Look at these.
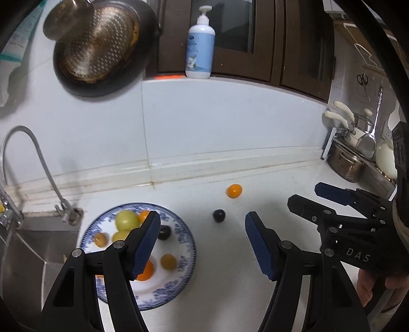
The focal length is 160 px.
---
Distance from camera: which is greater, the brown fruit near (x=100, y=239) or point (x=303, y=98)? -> Point (x=303, y=98)
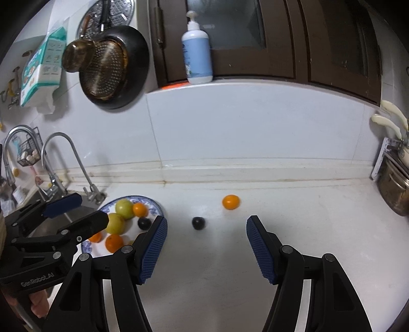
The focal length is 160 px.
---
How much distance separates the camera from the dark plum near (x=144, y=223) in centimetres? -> 29.1 centimeters
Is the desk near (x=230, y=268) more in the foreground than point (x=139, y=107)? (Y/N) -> Y
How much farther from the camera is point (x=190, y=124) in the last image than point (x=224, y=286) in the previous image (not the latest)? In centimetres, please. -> 15.5 centimeters
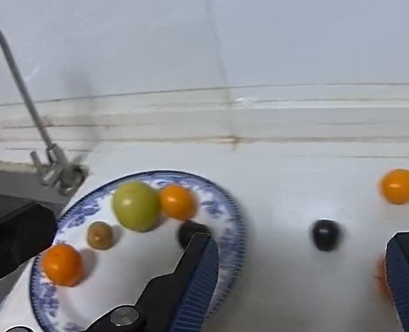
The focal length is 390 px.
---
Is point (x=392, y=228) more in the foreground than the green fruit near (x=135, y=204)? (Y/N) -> Y
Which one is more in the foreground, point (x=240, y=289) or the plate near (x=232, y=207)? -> Point (x=240, y=289)
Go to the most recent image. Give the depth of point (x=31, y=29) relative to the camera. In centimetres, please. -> 48.4 centimeters
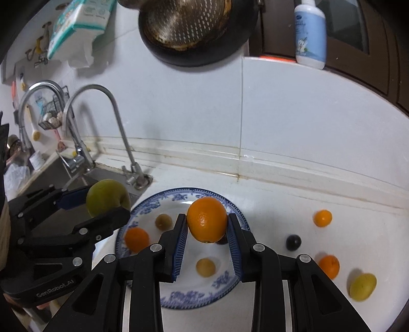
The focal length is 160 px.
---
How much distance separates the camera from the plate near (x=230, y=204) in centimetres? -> 27.0 centimeters
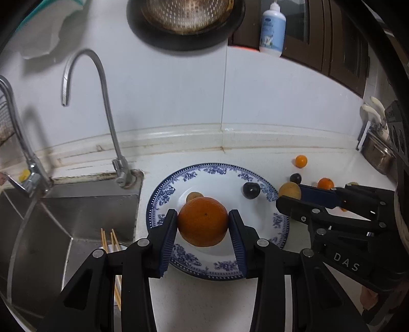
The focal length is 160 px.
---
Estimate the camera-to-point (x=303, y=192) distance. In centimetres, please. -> 14.5 centimeters
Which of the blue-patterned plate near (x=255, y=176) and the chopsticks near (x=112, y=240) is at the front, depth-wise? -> The chopsticks
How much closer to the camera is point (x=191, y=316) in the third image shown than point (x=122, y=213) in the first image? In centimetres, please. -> 15.4 centimeters
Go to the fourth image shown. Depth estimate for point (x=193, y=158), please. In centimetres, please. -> 36.4 centimeters
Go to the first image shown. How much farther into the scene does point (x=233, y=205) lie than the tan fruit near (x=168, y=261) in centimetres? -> 13.4 centimeters
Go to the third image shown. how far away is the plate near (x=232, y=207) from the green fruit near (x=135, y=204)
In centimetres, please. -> 9.1 centimeters
